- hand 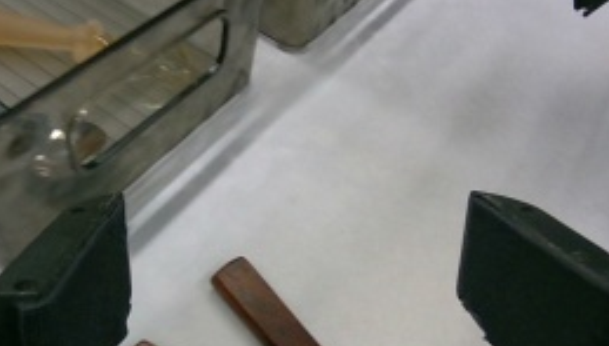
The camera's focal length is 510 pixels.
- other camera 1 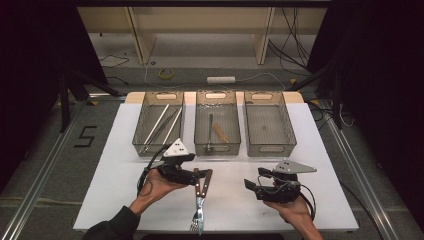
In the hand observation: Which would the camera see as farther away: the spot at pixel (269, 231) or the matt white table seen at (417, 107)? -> The matt white table seen at (417, 107).
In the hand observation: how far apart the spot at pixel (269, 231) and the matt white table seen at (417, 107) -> 11.6 cm.
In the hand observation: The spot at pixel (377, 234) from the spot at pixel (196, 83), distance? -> 10.1 cm.
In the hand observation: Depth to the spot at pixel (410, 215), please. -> 23.5 cm.
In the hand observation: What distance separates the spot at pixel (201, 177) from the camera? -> 22.4 cm.
